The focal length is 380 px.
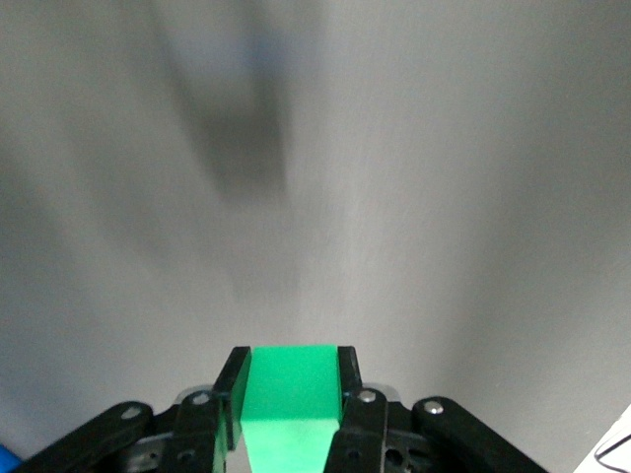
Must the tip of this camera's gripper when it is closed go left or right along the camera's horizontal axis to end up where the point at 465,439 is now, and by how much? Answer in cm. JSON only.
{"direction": "right", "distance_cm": 4.7}

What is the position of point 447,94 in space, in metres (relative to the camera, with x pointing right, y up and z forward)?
(0.064, 0.074, 0.191)

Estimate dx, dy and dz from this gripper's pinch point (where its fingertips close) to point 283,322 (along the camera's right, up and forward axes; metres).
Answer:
(-0.015, 0.002, 0.116)

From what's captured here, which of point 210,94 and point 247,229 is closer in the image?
point 210,94

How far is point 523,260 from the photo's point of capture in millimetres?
258

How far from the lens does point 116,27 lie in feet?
0.543

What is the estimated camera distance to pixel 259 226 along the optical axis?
23.0cm

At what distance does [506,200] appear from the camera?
0.229 m

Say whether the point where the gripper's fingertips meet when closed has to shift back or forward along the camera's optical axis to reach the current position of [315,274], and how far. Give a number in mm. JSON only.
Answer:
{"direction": "forward", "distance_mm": 91}

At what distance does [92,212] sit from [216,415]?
0.163 metres

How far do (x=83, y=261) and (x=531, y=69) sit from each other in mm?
276

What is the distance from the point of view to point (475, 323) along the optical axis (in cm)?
29.3

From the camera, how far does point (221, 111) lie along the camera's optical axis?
190 mm

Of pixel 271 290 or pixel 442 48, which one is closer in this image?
pixel 442 48

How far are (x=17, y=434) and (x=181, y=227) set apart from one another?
29.1 centimetres

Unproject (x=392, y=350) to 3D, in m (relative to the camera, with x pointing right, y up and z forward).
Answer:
(0.060, -0.088, 0.306)

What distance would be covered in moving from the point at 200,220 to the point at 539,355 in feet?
0.969

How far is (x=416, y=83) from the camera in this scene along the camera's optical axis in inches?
7.34

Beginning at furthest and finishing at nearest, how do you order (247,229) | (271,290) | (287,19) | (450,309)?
(450,309) → (271,290) → (247,229) → (287,19)

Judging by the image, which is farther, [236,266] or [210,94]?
[236,266]

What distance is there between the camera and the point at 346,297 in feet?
0.883

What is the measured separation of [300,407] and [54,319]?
227mm

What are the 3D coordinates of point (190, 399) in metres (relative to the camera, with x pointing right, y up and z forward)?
(-0.039, -0.049, 0.117)

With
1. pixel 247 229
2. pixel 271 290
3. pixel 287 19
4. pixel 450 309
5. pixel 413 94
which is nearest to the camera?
pixel 287 19

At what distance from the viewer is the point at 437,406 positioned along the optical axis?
0.108 meters

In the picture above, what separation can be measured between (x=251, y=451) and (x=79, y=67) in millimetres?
181

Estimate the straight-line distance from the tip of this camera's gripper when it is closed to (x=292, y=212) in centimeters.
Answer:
10.0
